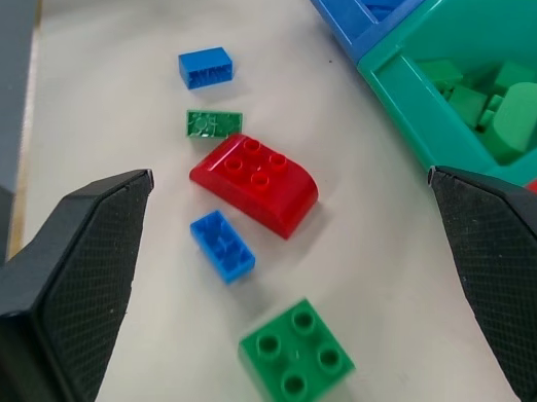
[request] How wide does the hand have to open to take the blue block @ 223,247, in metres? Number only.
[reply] 0.017
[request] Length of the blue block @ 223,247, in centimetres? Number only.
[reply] 3.2
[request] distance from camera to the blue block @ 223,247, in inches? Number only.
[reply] 7.2
